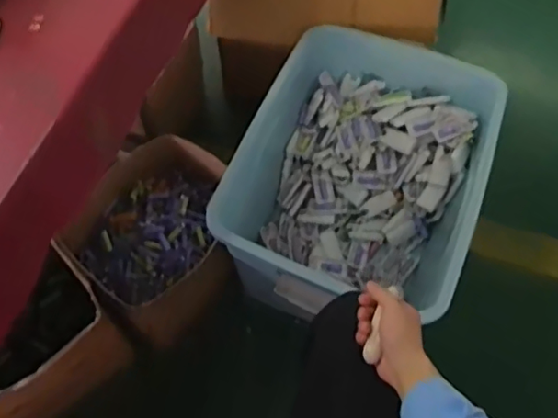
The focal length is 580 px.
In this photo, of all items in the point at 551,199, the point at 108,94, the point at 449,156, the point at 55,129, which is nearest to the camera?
the point at 55,129

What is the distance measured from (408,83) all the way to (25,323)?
986 millimetres

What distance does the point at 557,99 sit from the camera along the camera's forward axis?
6.716 feet

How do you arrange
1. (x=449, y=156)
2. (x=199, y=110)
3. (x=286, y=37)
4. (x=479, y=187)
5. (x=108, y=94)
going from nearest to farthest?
(x=108, y=94)
(x=479, y=187)
(x=449, y=156)
(x=286, y=37)
(x=199, y=110)

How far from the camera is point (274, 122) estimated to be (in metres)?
1.245

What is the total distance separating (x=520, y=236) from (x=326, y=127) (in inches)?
35.26

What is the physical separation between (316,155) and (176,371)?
60.2 cm

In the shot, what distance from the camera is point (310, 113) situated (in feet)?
4.501

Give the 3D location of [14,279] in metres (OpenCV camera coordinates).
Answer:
(-0.303, 0.081, 0.661)

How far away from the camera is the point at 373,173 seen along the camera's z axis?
1.339m

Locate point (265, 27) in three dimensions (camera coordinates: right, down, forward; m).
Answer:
(-0.032, -0.430, 1.367)

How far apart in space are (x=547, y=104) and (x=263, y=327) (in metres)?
1.374

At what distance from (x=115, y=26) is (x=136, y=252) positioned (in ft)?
1.858

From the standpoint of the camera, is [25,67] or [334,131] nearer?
[25,67]

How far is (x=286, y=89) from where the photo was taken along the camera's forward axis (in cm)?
122.7

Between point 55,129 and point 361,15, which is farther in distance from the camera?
point 361,15

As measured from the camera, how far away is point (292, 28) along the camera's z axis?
135.9cm

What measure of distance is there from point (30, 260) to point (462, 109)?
942 mm

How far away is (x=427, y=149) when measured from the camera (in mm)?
1282

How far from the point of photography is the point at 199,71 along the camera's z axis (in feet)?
5.049

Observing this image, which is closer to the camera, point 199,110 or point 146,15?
point 146,15

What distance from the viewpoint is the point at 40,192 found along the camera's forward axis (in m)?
0.664

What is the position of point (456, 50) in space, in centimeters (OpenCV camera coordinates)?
(62.6, -55.8, 205.4)
